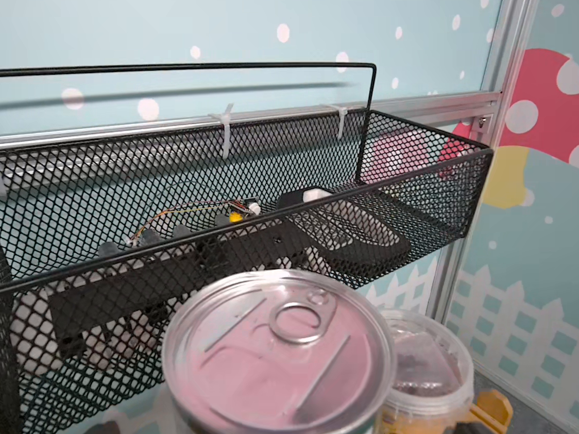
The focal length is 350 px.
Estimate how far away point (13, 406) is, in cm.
14.6
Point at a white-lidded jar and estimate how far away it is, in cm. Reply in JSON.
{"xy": [431, 396], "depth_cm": 16.4}
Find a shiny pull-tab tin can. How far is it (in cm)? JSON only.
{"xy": [276, 348], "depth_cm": 11.1}
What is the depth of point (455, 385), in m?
0.170
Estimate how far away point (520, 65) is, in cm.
53.8
